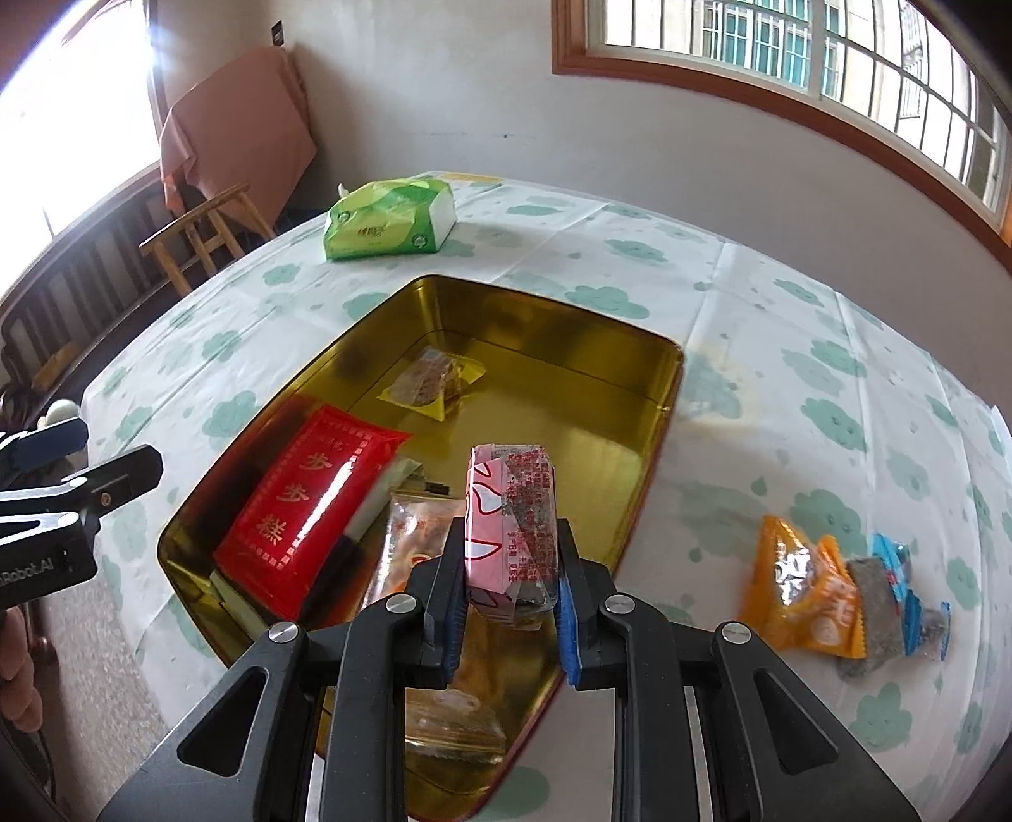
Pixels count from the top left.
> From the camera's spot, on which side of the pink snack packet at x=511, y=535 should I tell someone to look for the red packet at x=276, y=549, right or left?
left
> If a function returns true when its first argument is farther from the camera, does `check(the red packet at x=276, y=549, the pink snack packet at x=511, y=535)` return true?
yes
